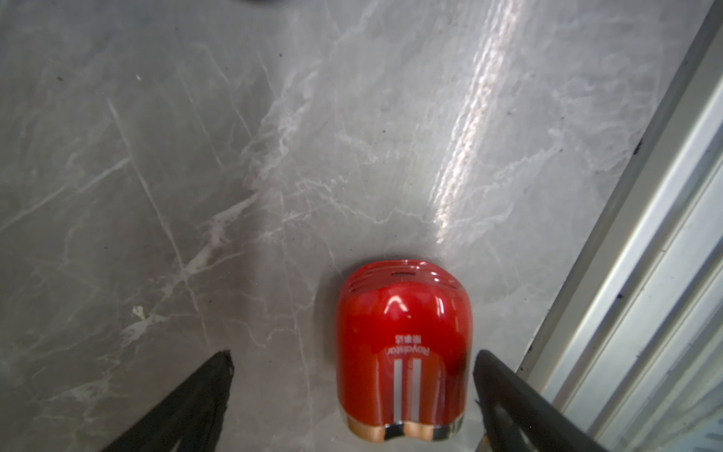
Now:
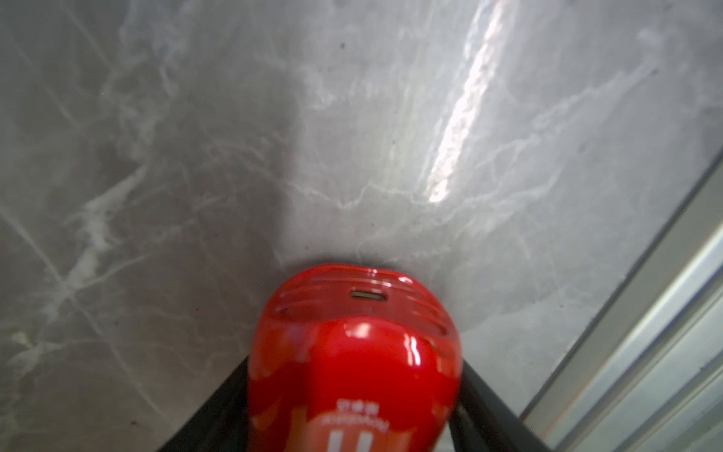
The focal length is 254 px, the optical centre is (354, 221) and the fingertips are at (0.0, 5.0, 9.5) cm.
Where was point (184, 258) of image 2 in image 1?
[269, 254]
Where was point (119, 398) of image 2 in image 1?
[194, 366]
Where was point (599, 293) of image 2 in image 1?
[550, 290]
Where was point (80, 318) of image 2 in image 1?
[186, 296]
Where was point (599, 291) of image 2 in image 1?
[550, 289]
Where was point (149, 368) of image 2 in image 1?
[224, 340]
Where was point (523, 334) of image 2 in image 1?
[500, 321]
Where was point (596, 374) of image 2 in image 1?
[558, 358]
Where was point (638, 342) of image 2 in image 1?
[585, 332]
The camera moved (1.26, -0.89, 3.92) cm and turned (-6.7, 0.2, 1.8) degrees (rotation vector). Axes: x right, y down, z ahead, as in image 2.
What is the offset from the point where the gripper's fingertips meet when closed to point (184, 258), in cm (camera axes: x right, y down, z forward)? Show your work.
In image 1: (269, 254)
Lens distortion: small
Without the rotation = (269, 254) rotated by (6.7, -0.2, -1.8) degrees = (269, 227)
Parallax in x = 269 - 184 = 85 px
Pixels from centre = 269 - 354 = -85 px
Depth = (focal length · move right - pixels from centre · move ahead) / parallax = (254 · 1.26 - (-85) · 3.92) / 85 = (320.04 - (-333.2)) / 85 = 653.24 / 85 = 7.7 cm
Right of the camera = (x - centre x) · depth / focal length = (184 - 354) · 7.7 / 254 = -5.2 cm
Down from the camera = (y - centre y) · depth / focal length = (258 - 221) · 7.7 / 254 = 1.1 cm
From the fingertips = (right, down, depth) - fingertips = (-5.2, 1.1, 7.7) - (0.0, 5.0, 9.5) = (-5.2, -3.9, -1.8) cm
Between the fingers? no
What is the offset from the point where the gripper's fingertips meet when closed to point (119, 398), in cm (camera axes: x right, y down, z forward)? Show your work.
In image 1: (194, 366)
Lens distortion: small
Without the rotation = (194, 366) rotated by (6.7, -0.2, -1.8) degrees = (206, 334)
Parallax in x = 206 - 119 = 87 px
Pixels from centre = 206 - 354 = -148 px
Depth = (focal length · move right - pixels from centre · move ahead) / parallax = (254 · 1.26 - (-148) · 3.92) / 87 = (320.04 - (-580.16)) / 87 = 900.2 / 87 = 10.3 cm
Right of the camera ≈ -9.5 cm
Down from the camera ≈ 6.7 cm
From the fingertips = (right, down, depth) - fingertips = (-9.5, 6.7, 10.3) - (0.0, 5.0, 9.5) = (-9.5, 1.7, 0.8) cm
Between the fingers? no
